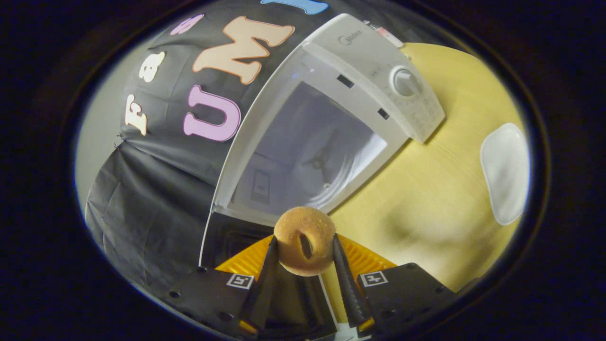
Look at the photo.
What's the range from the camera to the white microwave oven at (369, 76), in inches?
Approximately 4.4 inches
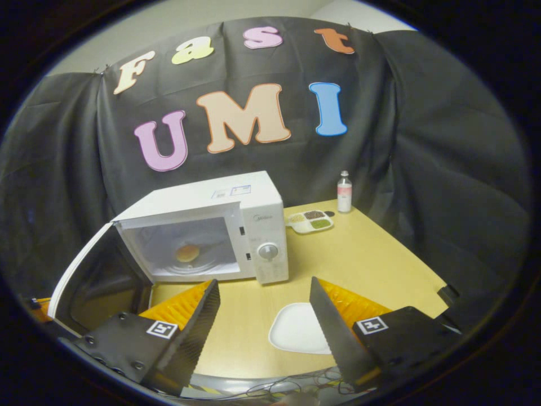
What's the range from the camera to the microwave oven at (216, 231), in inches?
Approximately 24.2 inches
